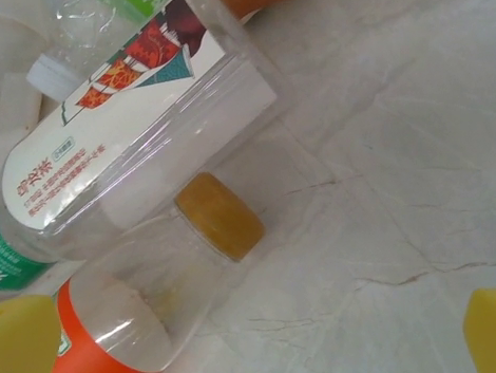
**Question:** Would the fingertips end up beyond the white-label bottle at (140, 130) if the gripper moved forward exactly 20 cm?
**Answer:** Yes

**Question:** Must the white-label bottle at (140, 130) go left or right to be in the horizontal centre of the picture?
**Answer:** Right

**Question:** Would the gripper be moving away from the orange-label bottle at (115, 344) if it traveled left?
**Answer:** No

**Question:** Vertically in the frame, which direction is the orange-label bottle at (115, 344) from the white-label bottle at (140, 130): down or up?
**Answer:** Down

